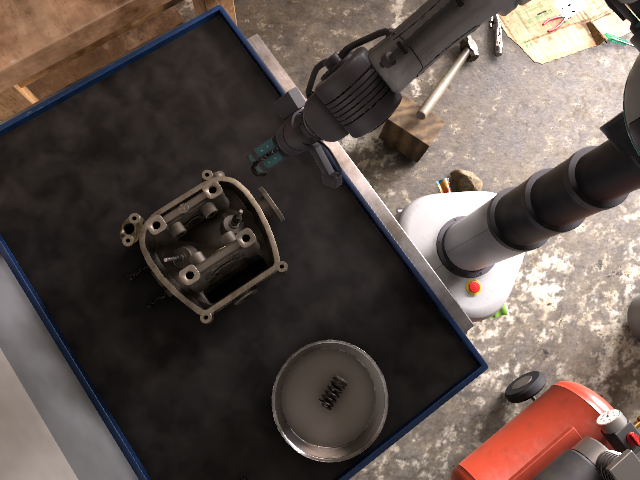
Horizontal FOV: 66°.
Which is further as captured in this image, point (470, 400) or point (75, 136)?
point (470, 400)

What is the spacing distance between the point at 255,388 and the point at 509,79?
1675 mm

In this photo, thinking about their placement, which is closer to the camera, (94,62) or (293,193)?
(293,193)

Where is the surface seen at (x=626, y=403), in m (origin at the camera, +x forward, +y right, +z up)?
(1.658, 1.033, -0.551)

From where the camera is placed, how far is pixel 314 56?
1.842m

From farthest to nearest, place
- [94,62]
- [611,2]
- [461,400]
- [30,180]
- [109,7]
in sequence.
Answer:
[461,400] > [94,62] > [109,7] > [30,180] > [611,2]

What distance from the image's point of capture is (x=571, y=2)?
77.49 inches

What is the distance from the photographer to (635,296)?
1.739 meters

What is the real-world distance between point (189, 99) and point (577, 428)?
1.282m

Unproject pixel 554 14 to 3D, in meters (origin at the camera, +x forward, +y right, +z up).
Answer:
(1.951, 0.931, 0.895)

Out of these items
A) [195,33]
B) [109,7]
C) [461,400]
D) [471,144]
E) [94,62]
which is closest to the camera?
[195,33]

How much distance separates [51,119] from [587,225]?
68.13 inches

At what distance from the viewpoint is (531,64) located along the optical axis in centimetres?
190.2

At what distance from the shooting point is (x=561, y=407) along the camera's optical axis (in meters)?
1.371

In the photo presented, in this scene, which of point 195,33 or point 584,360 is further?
point 584,360

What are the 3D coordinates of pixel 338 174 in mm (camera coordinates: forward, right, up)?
(525, 20, 70)

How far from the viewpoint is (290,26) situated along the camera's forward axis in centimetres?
186.0

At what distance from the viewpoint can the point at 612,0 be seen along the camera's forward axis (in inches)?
22.47

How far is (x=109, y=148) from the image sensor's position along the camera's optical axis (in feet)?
2.360

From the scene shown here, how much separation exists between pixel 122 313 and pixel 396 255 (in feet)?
1.287

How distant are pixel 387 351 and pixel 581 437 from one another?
0.942m

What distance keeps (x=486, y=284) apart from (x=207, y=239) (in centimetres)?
101.6

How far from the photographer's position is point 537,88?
1882 mm
